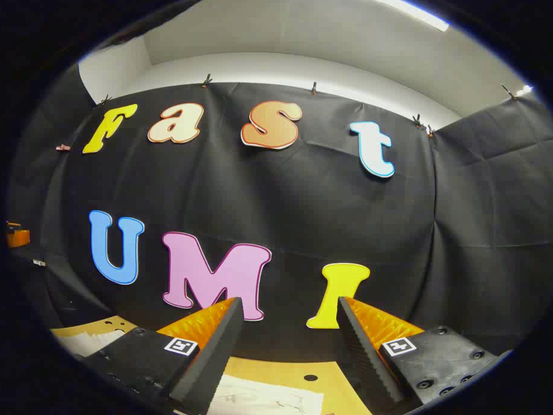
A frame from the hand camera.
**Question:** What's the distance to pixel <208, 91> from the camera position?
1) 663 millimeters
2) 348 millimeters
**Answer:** 1) 663 millimeters

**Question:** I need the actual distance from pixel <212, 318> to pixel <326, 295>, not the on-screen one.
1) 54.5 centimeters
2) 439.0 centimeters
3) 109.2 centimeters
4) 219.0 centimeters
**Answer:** 1) 54.5 centimeters

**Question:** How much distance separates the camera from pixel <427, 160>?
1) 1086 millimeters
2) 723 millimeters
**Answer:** 2) 723 millimeters

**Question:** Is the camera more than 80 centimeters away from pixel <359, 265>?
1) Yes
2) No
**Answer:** 2) No

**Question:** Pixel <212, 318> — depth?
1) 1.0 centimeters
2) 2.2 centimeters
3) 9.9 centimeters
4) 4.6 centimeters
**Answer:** 3) 9.9 centimeters

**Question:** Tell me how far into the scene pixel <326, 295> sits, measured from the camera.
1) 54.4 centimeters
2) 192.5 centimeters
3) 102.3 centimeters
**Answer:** 1) 54.4 centimeters

